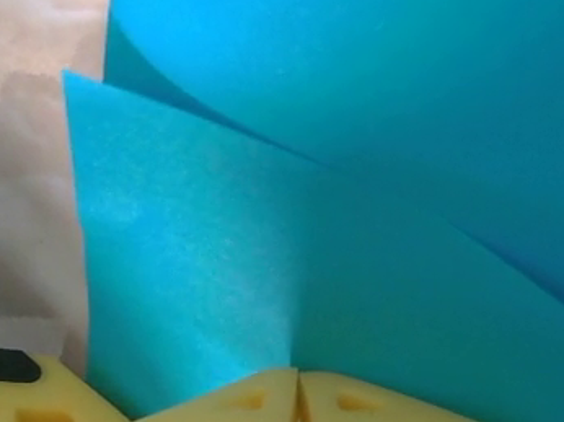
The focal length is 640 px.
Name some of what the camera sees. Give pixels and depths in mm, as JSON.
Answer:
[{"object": "paper", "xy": [465, 36], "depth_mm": 57}]

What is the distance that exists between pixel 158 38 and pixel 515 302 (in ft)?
0.169

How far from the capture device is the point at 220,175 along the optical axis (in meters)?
0.082

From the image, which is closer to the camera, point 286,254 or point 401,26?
point 401,26

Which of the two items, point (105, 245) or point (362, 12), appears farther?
point (105, 245)

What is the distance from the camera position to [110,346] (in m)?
0.119

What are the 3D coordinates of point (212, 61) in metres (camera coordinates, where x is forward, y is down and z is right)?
(0.075, -0.018, -0.008)

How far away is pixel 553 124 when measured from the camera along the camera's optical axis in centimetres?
5.6

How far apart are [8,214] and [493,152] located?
9.1 cm

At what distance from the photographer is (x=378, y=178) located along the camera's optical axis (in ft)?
0.226

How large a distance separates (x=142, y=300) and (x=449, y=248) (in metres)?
0.056

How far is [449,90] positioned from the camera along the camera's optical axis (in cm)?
6.0

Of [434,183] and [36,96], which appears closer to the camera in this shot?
[434,183]

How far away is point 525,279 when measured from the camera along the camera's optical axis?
64 mm

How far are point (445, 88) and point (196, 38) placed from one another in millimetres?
31

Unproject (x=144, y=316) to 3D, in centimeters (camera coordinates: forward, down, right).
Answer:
(10.8, 1.7, -2.3)

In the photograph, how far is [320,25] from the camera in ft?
0.211

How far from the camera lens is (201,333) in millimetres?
100
